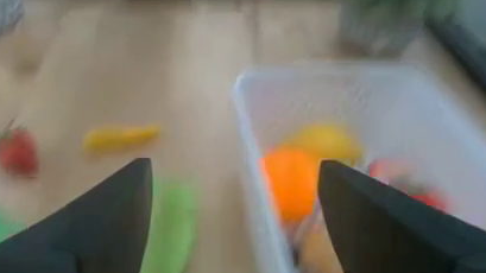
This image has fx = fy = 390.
1. Sanity check: how long is the lemon at (326, 140) really?
Judging from the image, the lemon at (326, 140) is about 51 mm long.
2. Estimate how far the lemon at (326, 140) lies from the red toy strawberry at (12, 144) in the physical scene.
From the red toy strawberry at (12, 144) to the lemon at (326, 140) it is 245 mm.
